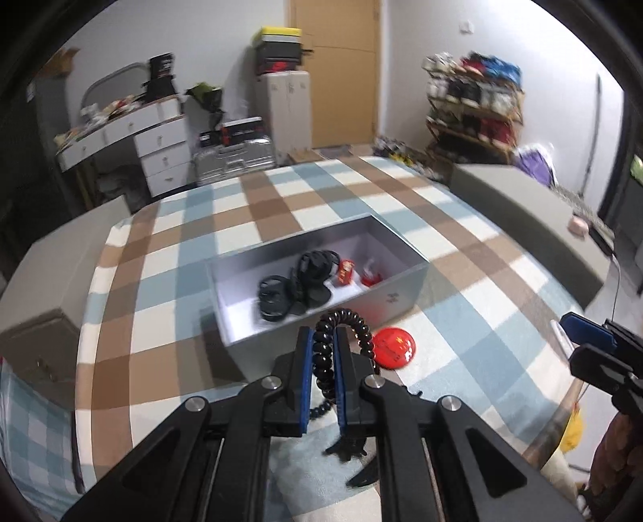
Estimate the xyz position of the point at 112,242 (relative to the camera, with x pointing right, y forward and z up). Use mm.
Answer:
(-397, 339, 59)

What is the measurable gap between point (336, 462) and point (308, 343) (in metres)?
0.118

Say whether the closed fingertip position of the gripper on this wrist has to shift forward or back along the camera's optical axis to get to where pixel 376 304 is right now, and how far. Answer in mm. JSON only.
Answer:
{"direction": "forward", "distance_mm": 73}

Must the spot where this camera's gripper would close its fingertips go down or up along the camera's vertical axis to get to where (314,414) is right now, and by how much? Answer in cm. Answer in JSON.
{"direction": "down", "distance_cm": 7.5}

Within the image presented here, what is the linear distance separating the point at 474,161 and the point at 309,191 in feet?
4.486

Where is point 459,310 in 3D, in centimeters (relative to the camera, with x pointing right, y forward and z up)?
(15.4, 24.5, -4.1)

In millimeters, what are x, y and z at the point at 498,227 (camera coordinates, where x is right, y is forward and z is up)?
(331, 373, 87)

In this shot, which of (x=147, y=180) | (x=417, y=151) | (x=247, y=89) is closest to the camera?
(x=147, y=180)

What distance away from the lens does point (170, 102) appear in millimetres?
1023

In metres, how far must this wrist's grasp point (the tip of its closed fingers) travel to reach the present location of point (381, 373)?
0.100

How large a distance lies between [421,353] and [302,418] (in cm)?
17.6

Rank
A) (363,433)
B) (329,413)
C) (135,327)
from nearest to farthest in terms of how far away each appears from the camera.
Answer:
(363,433), (329,413), (135,327)

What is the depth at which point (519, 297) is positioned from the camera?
253mm

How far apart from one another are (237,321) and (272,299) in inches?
1.94

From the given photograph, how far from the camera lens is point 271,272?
253 millimetres

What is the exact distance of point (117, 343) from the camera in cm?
20.8

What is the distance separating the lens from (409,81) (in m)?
1.583

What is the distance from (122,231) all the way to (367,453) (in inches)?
21.10

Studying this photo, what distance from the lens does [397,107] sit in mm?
1877

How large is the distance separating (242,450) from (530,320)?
0.333 meters

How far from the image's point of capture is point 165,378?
188 mm

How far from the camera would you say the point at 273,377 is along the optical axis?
3.25 inches

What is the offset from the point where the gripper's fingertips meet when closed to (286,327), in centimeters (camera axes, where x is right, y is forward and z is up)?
(-2.4, 3.5, -0.2)

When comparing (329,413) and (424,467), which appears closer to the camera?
(424,467)

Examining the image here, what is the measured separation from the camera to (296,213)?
393 millimetres

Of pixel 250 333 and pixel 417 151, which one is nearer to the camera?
pixel 250 333

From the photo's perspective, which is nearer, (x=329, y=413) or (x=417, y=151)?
(x=329, y=413)
